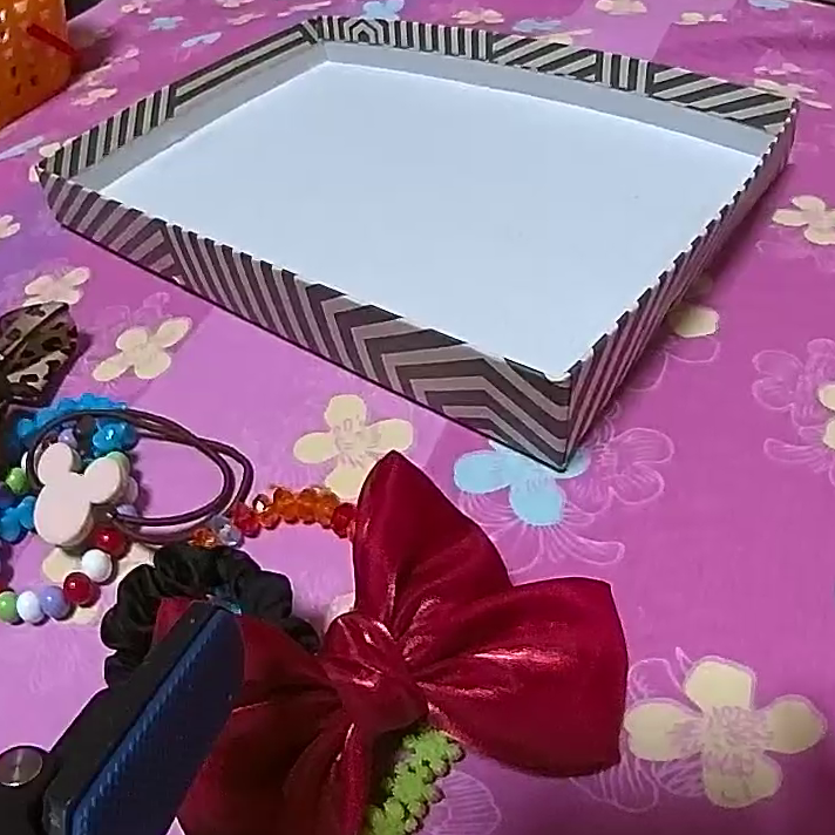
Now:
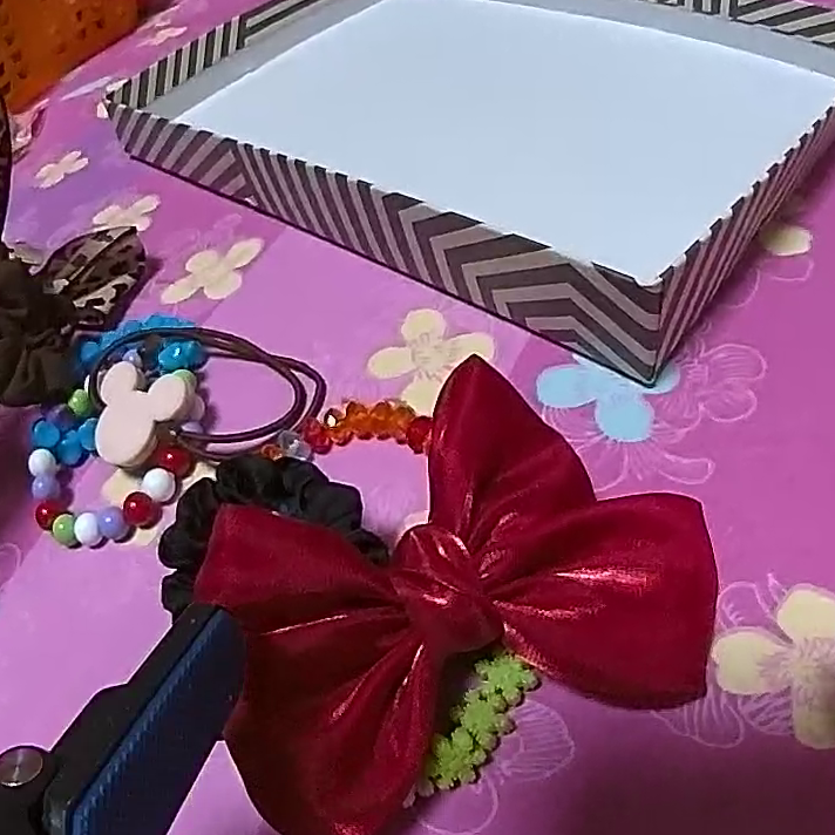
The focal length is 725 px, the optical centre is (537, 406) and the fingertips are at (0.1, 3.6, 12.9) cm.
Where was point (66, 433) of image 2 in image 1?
[5, 510]
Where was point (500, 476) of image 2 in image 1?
[420, 566]
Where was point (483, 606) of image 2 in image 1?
[408, 688]
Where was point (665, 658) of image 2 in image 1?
[580, 731]
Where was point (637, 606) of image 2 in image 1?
[552, 684]
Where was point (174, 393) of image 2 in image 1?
[109, 476]
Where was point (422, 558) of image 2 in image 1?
[350, 644]
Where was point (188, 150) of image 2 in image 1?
[118, 226]
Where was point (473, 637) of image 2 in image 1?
[400, 715]
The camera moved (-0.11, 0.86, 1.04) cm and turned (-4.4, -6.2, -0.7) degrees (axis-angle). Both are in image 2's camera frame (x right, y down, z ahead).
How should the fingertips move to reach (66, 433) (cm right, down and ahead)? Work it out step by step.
Match in image 1: (5, 510)
Lens distortion: too large to triangulate
Depth by eye: about 20.2 cm
Right of the camera: about -15.5 cm
Down from the camera: about 0.9 cm
From the fingertips = (right, down, depth) - fingertips = (-15.5, 0.9, 20.2) - (0.1, 3.6, 12.9) = (-15.6, -2.7, 7.3) cm
Would the fingertips close on that exact spot? no
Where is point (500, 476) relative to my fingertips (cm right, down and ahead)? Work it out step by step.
Match in image 1: (420, 566)
Lens distortion: too large to triangulate
Depth by eye: about 14.9 cm
Right of the camera = (x - centre x) * depth / focal length = (500 - 537) * 14.9 / 725 = -0.8 cm
Down from the camera = (y - centre y) * depth / focal length = (476 - 406) * 14.9 / 725 = 1.4 cm
From the fingertips = (right, down, depth) - fingertips = (-0.8, 1.4, 14.9) - (0.1, 3.6, 12.9) = (-0.9, -2.2, 2.0) cm
Would the fingertips close on that exact spot? no
